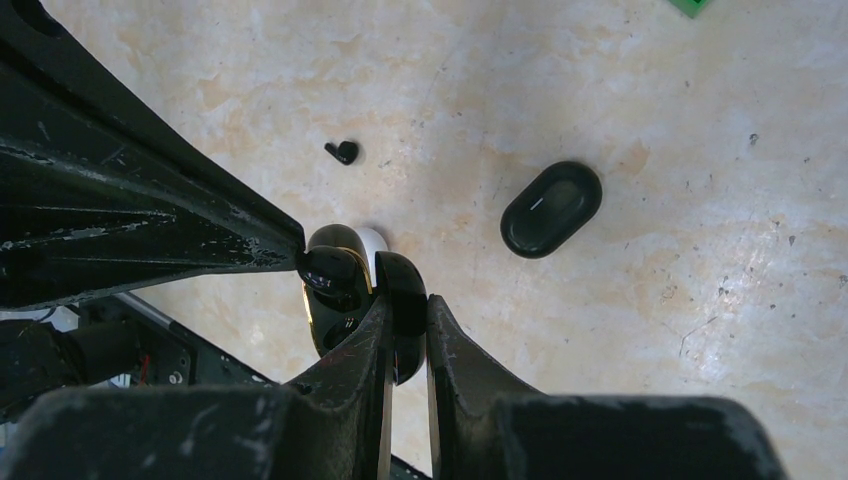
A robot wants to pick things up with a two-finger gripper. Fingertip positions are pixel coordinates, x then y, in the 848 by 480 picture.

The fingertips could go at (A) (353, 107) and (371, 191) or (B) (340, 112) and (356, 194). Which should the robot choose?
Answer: B

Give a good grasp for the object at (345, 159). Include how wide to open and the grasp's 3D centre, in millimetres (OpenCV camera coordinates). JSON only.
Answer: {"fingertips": [[339, 117], [355, 189]], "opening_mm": 56, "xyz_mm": [-59, -68, 331]}

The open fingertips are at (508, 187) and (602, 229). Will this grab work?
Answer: Yes

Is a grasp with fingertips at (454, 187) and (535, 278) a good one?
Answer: No

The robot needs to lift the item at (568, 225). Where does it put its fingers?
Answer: [[517, 174], [587, 246]]

